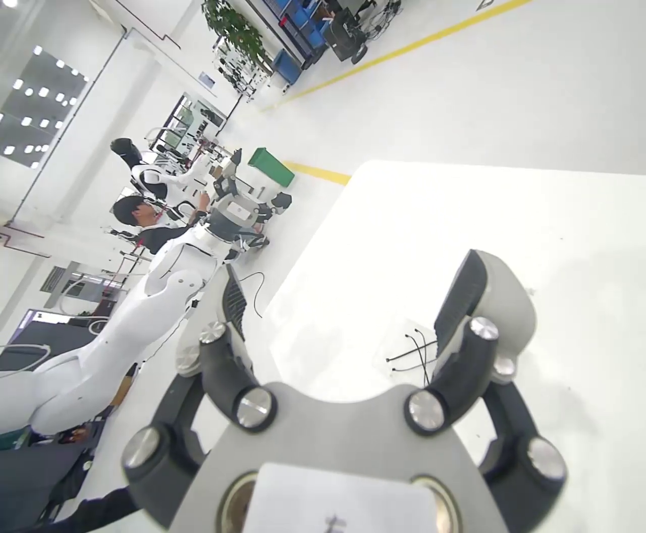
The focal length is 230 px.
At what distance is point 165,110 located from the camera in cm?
611.9

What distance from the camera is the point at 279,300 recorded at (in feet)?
2.131

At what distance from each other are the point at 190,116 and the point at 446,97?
24.572ft

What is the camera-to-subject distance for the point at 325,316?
510 millimetres

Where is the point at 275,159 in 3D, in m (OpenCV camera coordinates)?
(-0.749, -0.998, 2.499)

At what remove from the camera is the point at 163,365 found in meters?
2.973

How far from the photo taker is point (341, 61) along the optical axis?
3.337 m

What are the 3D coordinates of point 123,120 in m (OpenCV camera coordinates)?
(-5.675, -3.326, 5.830)

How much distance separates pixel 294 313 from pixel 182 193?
107.25 inches

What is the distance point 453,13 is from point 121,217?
3424 millimetres

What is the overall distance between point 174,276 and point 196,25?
868.7 centimetres

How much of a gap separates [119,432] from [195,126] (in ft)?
23.140

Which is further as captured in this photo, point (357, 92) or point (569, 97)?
point (357, 92)

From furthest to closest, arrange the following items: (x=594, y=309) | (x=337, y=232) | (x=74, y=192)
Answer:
(x=74, y=192) → (x=337, y=232) → (x=594, y=309)

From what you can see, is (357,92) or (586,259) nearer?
(586,259)

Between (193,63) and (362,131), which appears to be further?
(193,63)

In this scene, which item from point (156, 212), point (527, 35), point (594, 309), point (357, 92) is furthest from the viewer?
point (357, 92)

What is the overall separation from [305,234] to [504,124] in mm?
1537

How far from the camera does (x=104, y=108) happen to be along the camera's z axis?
557.2 centimetres

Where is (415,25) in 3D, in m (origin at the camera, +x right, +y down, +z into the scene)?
(0.754, -2.301, 2.321)

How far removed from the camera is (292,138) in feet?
11.119

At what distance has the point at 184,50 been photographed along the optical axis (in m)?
5.914

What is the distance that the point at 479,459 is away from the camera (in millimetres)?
257
